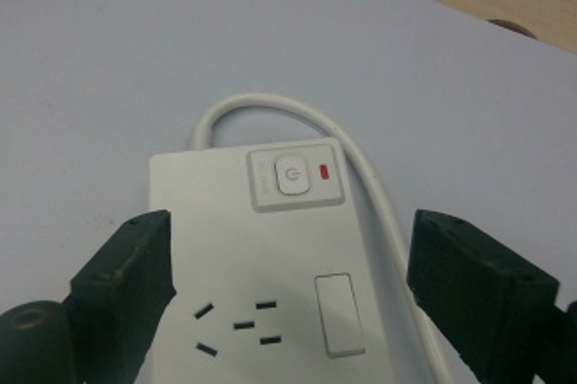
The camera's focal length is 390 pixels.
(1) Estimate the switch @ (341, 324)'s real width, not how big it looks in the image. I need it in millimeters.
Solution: 13 mm
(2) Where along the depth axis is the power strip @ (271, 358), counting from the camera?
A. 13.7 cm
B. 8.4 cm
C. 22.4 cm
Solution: A. 13.7 cm
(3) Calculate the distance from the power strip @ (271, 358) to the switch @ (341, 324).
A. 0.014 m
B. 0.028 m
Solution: B. 0.028 m
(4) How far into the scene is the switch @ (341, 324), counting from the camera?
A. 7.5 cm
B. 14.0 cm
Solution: B. 14.0 cm
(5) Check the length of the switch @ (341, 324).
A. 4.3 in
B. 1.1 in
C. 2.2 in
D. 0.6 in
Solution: B. 1.1 in
